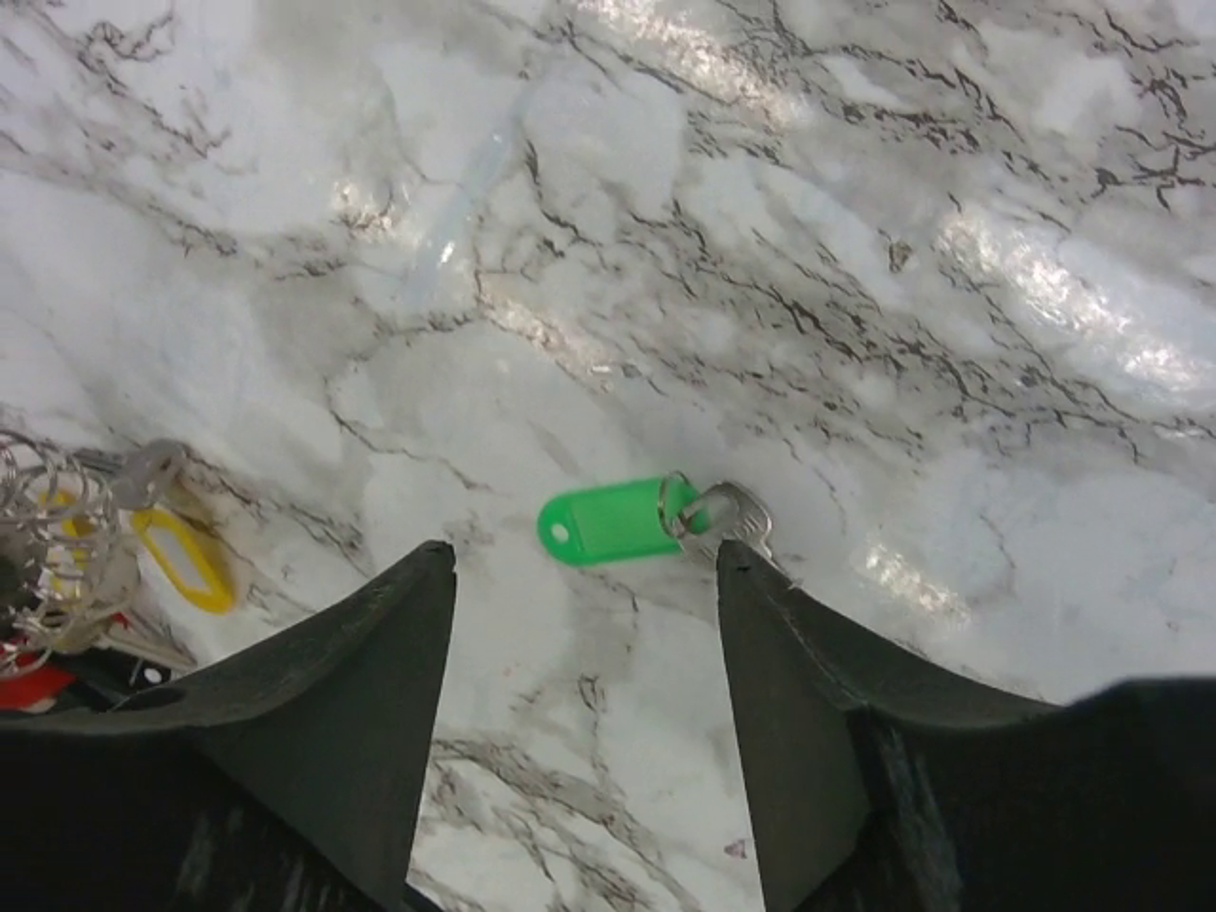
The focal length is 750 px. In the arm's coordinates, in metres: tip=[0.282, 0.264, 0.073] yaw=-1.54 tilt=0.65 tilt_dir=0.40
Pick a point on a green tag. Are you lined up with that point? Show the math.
Green tag: at (593, 523)
Where the gripper would land if lowered vertically: (646, 475)
Gap right in the image ≈ -0.015 m
Gap up in the image ≈ -0.015 m
Image right, in the arm's axes = (cos(yaw), sin(yaw)) = (cos(-1.54), sin(-1.54)) = (0.031, -1.000)
Image up, in the arm's axes = (-sin(yaw), cos(yaw)) = (1.000, 0.031)
Move = gap right × image right + gap up × image up = -0.015 × (0.031, -1.000) + (-0.015) × (1.000, 0.031) = (-0.015, 0.015) m
Goal = tip + move = (0.282, 0.264) + (-0.015, 0.015) = (0.267, 0.279) m
Length of the move = √((-0.015)² + 0.015²) = 0.021 m
Lined up (within 0.02 m)? 0.021 ≥ 0.02, so no
